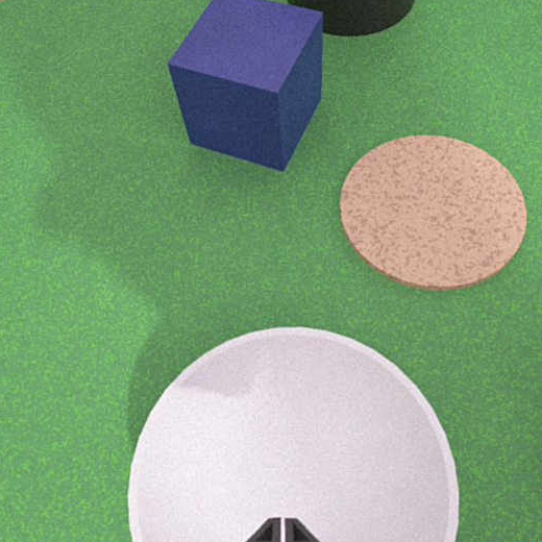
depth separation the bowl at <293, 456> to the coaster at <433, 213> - 4.9 centimetres
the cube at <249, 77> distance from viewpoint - 25.6 centimetres
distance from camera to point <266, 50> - 26.3 centimetres
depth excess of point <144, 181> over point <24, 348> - 4.1 centimetres
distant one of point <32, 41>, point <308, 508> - Point <32, 41>
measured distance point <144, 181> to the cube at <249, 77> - 8.4 centimetres
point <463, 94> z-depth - 31.7 centimetres
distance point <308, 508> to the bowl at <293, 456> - 2.0 centimetres
